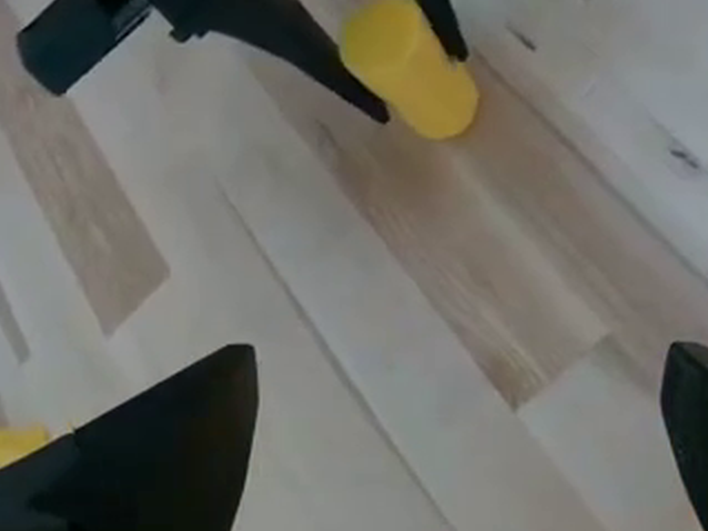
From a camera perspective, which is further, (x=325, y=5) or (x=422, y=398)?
(x=325, y=5)

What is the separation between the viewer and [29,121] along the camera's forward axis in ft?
1.33

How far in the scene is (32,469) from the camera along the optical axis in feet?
0.23

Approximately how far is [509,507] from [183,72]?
0.25m

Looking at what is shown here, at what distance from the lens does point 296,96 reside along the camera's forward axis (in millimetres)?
323

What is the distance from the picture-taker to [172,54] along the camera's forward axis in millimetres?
363

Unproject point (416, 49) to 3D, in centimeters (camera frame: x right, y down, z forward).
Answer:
(2.1, -7.0, 23.4)

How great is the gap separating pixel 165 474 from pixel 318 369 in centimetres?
21.9

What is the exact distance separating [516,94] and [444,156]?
0.04m

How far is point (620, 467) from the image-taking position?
234mm

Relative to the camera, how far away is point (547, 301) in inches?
10.05

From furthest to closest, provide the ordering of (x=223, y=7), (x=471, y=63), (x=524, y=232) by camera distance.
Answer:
(x=471, y=63) → (x=524, y=232) → (x=223, y=7)

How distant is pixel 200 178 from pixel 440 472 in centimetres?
17.3

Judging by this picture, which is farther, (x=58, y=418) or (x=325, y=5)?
(x=58, y=418)

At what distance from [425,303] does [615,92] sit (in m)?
0.10

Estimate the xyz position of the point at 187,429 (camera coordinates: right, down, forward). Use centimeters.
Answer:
(-1.8, 1.8, 8.1)

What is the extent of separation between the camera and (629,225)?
0.808ft

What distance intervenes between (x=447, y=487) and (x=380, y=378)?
0.156 feet

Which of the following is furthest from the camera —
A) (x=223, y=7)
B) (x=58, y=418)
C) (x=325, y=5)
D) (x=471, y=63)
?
(x=58, y=418)

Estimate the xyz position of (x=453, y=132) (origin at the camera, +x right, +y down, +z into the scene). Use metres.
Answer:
(0.040, -0.052, 0.281)

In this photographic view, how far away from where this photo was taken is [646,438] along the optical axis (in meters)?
0.23

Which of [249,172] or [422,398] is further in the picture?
[249,172]

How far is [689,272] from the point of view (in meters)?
0.23
